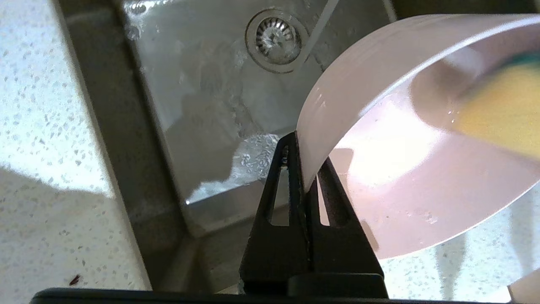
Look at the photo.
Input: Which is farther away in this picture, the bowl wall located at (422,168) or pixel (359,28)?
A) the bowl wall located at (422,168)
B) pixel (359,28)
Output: B
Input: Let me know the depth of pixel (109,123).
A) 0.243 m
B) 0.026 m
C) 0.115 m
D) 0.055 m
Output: A
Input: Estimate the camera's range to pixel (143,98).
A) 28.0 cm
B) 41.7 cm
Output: B
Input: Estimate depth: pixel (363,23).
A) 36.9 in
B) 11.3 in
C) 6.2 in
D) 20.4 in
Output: D
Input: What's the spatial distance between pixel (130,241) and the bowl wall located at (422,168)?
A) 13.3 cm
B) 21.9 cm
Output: B
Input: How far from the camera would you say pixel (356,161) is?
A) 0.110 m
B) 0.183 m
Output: B
